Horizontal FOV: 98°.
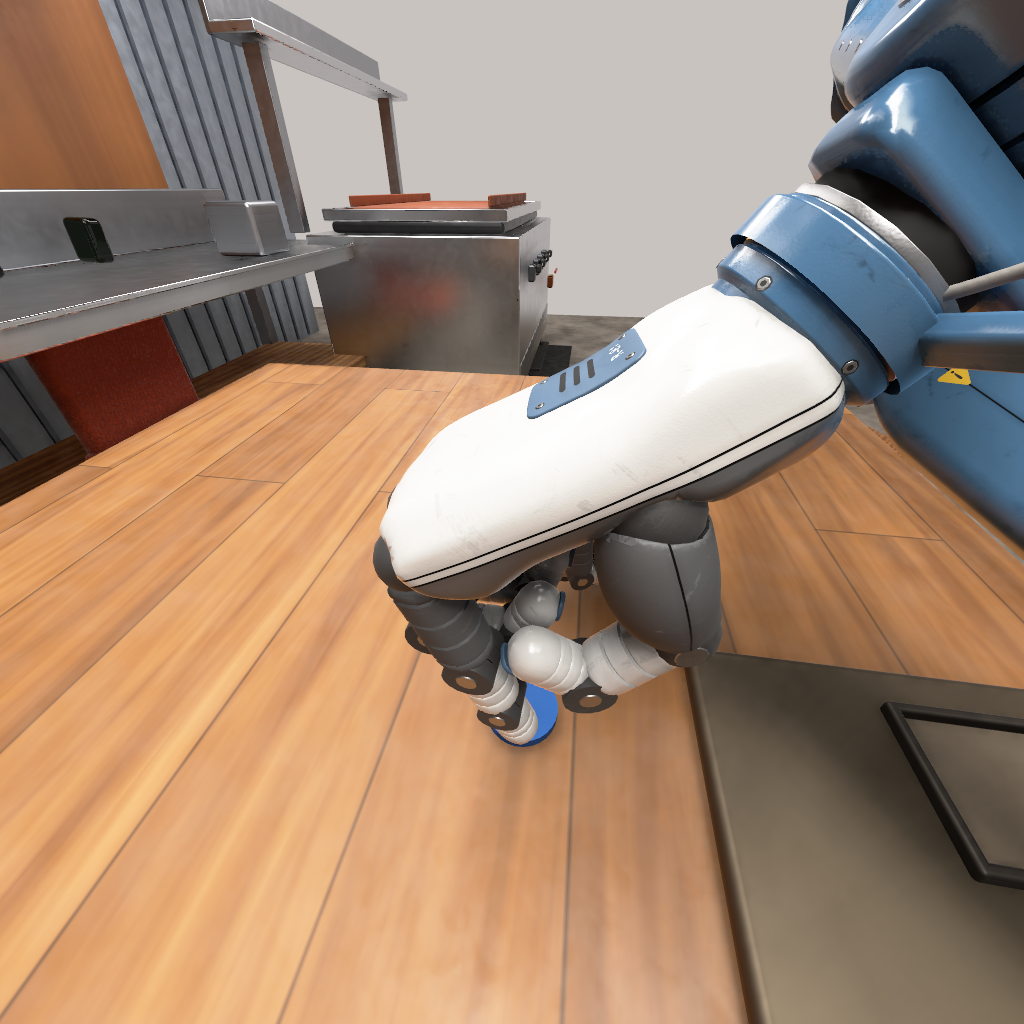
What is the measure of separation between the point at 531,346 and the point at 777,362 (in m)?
2.80

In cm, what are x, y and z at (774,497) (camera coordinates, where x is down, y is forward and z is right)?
(-1.9, 58.9, 35.3)

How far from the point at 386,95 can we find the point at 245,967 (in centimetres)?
397.4

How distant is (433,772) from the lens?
1.027 ft

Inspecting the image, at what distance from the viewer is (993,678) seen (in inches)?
14.62

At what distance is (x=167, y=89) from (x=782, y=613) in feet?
13.41

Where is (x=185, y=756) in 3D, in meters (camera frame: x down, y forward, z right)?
(0.180, 0.323, -0.240)

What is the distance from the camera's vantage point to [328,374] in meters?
0.99

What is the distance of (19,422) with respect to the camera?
2041 mm

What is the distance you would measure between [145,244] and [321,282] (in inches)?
27.45

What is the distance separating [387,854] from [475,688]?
0.18m

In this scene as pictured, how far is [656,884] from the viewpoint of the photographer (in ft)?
0.86

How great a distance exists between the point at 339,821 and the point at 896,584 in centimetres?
55.9

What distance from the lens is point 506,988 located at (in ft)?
0.75

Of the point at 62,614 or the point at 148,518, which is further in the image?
the point at 148,518

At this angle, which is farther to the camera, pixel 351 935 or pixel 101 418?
pixel 101 418

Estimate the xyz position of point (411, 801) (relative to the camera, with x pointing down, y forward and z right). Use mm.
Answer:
(197, 298, -68)

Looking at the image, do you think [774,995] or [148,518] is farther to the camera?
[148,518]

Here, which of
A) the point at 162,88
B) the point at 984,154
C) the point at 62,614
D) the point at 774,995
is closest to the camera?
the point at 984,154

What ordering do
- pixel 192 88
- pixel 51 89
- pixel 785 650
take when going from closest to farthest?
pixel 785 650
pixel 51 89
pixel 192 88

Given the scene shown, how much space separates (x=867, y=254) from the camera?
97mm

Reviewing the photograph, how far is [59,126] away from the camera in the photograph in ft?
6.54

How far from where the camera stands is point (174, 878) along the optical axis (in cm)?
26.6
